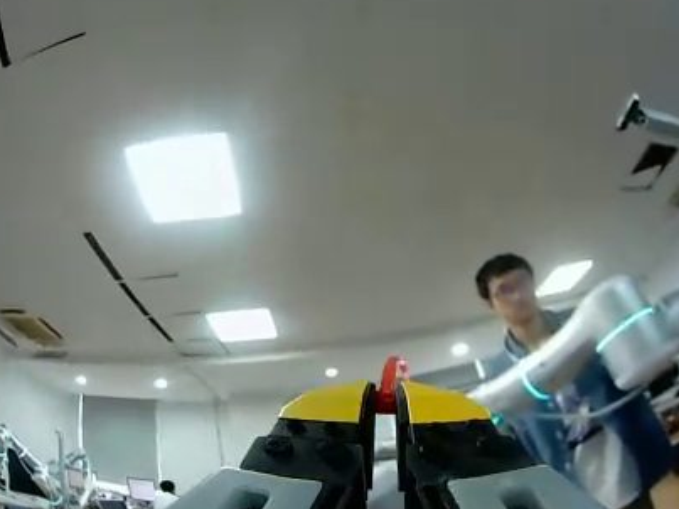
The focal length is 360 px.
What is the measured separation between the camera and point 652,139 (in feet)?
6.549

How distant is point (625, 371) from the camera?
399mm

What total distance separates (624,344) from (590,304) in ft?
0.317

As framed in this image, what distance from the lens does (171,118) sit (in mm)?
1524

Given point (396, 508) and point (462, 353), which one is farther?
point (462, 353)

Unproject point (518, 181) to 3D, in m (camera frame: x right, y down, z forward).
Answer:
(1.258, -0.514, 2.266)

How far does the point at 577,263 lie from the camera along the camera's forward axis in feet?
11.451

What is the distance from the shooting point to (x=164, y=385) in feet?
14.000

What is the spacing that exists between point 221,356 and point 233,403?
161.1 cm

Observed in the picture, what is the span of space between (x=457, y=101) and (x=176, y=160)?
1.517 meters

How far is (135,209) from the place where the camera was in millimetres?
1939

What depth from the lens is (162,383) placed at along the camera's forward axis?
4.176 meters

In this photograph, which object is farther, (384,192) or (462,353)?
(462,353)

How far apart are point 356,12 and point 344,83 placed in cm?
35.9

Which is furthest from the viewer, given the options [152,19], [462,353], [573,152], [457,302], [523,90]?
[462,353]

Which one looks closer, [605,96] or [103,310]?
[605,96]

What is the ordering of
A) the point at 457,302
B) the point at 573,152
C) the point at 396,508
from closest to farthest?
the point at 396,508
the point at 573,152
the point at 457,302

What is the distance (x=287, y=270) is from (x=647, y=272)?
228.46 inches

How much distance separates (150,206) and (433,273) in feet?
7.765

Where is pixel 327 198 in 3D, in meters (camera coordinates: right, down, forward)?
(-0.074, -0.341, 2.152)

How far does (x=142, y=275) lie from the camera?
245.4cm

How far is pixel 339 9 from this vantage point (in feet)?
4.020

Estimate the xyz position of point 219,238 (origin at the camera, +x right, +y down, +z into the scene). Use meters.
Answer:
(-0.800, -0.096, 2.288)
